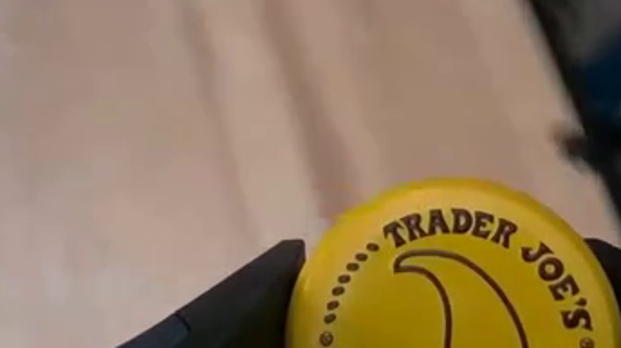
> Is the fingertip distance to the yellow lid at (455, 334) shorter than 4.1 cm?
yep
